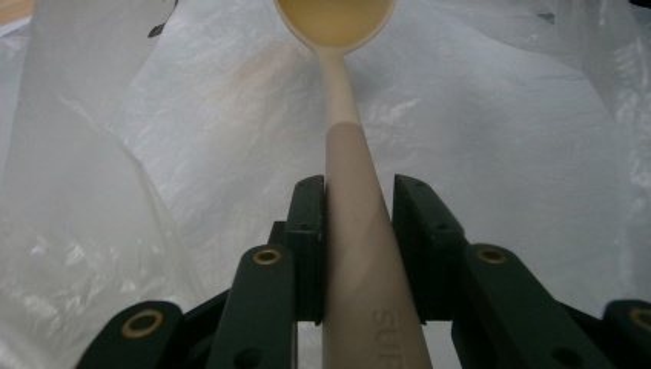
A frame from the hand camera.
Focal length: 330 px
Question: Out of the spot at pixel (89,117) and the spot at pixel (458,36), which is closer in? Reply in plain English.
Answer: That's the spot at pixel (89,117).

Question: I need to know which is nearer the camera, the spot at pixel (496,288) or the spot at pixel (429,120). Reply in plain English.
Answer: The spot at pixel (496,288) is closer.

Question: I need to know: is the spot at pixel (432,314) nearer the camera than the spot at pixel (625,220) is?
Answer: Yes

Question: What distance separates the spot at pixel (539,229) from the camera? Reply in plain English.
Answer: About 20.6 cm from the camera.

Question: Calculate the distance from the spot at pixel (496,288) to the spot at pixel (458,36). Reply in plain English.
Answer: About 31.4 cm, straight-line.

